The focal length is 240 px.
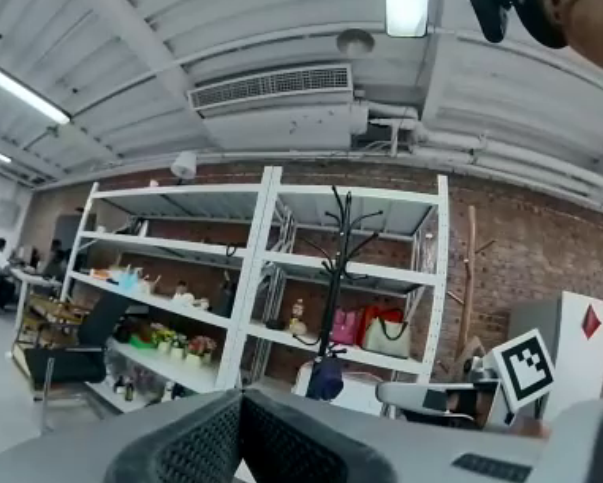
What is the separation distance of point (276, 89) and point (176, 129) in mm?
1599

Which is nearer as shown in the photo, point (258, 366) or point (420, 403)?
point (420, 403)

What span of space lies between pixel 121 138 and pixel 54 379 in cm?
320.9

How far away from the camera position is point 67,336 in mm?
1399

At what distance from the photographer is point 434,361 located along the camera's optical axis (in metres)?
1.632

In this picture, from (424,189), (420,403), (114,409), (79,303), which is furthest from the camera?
(79,303)

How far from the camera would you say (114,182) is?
2893 millimetres

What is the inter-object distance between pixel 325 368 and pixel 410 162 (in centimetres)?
185.4

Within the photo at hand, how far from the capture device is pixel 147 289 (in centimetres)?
162.9

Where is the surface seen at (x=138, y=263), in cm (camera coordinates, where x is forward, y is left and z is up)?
(229.5, 183.4, -22.0)

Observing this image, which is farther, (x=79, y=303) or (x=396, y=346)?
(x=79, y=303)

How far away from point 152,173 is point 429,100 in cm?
309.6

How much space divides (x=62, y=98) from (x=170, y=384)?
3380 mm

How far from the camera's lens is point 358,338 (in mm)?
1331

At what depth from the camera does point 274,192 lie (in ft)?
4.891

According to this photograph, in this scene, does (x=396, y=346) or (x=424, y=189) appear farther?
(x=424, y=189)

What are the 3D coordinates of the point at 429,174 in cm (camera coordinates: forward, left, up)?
(208.7, -113.8, 59.0)

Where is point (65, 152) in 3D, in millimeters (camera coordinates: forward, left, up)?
(2881, 4022, 1776)

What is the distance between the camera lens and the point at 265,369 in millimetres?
1728

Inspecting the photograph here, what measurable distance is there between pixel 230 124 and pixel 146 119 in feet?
4.315

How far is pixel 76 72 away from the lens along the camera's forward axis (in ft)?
4.882

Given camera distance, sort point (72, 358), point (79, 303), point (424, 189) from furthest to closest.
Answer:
1. point (79, 303)
2. point (424, 189)
3. point (72, 358)

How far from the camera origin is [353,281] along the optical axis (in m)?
1.780
